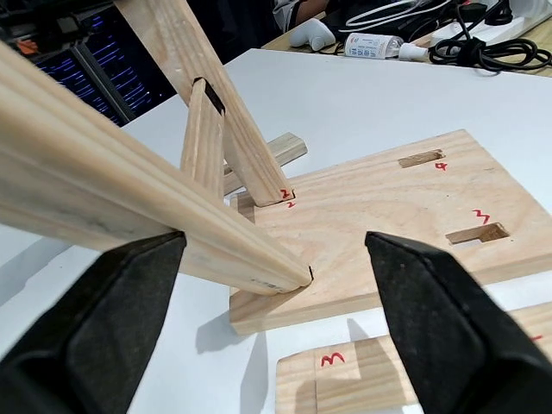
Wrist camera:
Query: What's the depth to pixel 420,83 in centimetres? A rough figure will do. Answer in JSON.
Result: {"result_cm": 36}
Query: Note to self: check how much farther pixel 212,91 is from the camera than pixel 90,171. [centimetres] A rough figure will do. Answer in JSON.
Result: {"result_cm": 12}
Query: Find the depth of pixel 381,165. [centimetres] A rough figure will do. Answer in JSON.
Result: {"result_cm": 23}
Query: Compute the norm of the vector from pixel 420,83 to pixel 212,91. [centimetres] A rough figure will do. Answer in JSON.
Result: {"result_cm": 32}
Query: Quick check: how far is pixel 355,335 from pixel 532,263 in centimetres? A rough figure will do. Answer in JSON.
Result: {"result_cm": 12}
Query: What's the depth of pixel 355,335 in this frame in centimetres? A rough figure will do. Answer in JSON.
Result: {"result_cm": 18}
